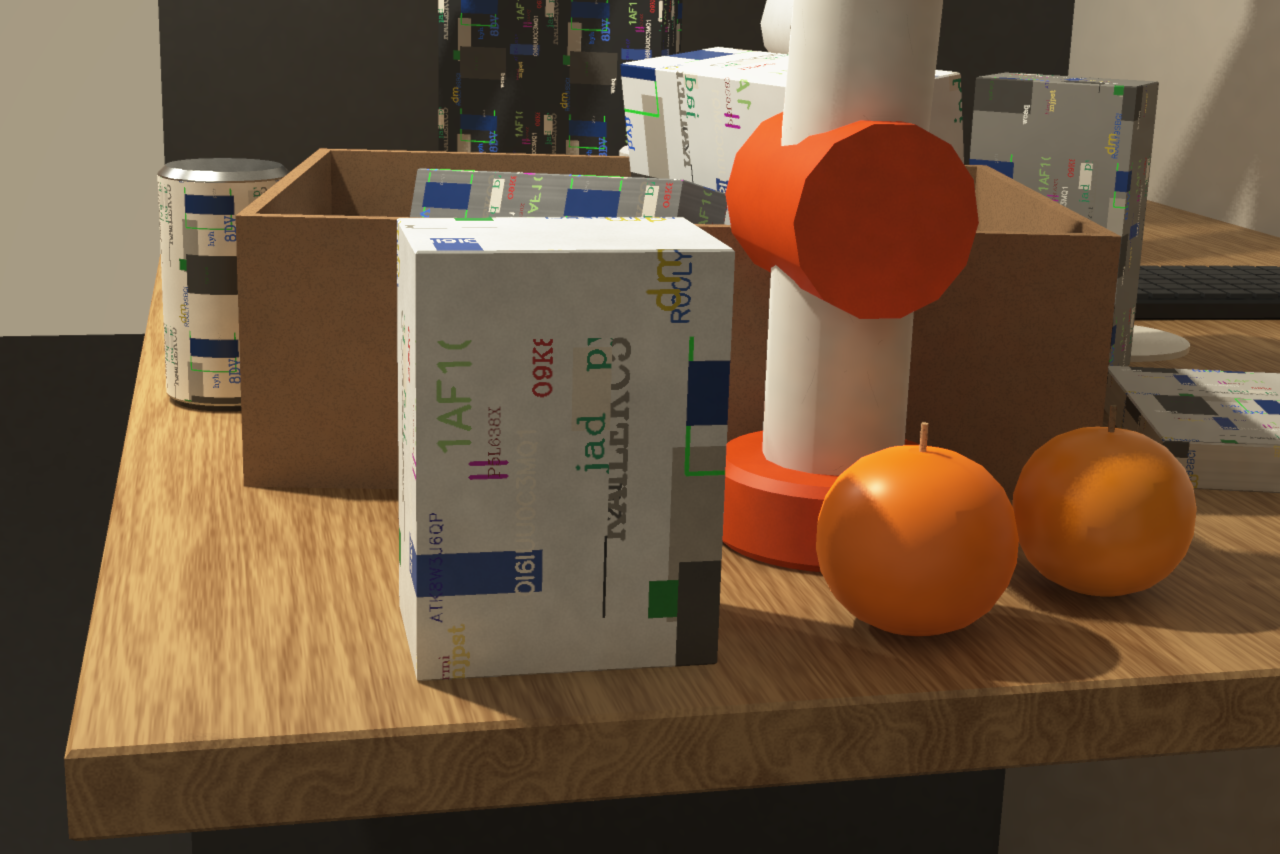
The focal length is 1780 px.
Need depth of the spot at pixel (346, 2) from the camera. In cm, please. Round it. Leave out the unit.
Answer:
180
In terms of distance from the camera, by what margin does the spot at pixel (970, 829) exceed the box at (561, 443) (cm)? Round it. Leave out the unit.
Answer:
165
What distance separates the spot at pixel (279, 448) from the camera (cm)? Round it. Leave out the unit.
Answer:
78
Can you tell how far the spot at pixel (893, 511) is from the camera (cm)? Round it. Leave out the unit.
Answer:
60
